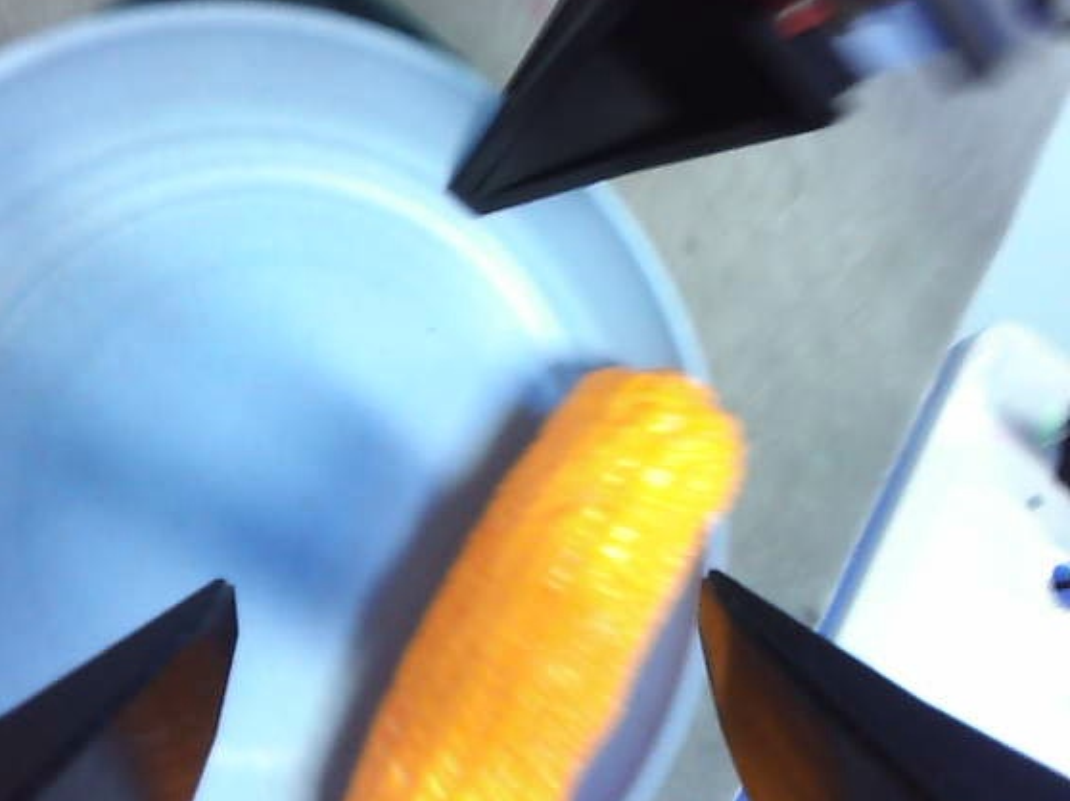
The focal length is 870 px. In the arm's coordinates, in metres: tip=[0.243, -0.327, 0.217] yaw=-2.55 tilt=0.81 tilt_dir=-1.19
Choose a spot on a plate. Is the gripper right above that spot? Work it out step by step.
Plate: at (275, 311)
Going straight down, the gripper lands at: (353, 708)
Gap right in the picture ≈ -0.035 m
Gap up in the picture ≈ 0.092 m
Picture right, in the arm's axes = (cos(yaw), sin(yaw)) = (cos(-2.55), sin(-2.55)) = (-0.830, -0.558)
Picture up, in the arm's axes = (-sin(yaw), cos(yaw)) = (0.558, -0.830)
Move = gap right × picture right + gap up × picture up = -0.035 × (-0.830, -0.558) + 0.092 × (0.558, -0.830) = (0.080, -0.057) m
Goal = tip + move = (0.243, -0.327) + (0.080, -0.057) = (0.323, -0.384) m
Distance to move = √(0.080² + (-0.057)²) = 0.098 m
Lined up (within 0.02 m)? 0.098 ≥ 0.02, so no
